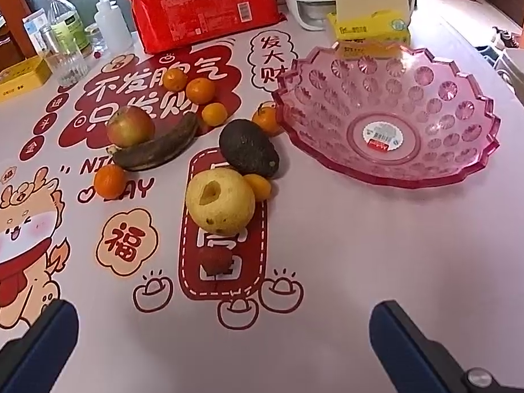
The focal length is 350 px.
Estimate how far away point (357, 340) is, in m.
0.279
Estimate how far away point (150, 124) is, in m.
0.477
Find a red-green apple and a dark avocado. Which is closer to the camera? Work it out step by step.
Red-green apple: at (129, 125), depth ≈ 45.4 cm
Dark avocado: at (249, 147), depth ≈ 38.9 cm
Comparison: 38.9 < 45.4
Closer to the camera: dark avocado
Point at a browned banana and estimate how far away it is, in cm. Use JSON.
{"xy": [156, 145], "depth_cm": 45.1}
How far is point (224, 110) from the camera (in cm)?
47.9
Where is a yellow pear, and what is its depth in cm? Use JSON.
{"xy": [221, 198], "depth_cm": 33.9}
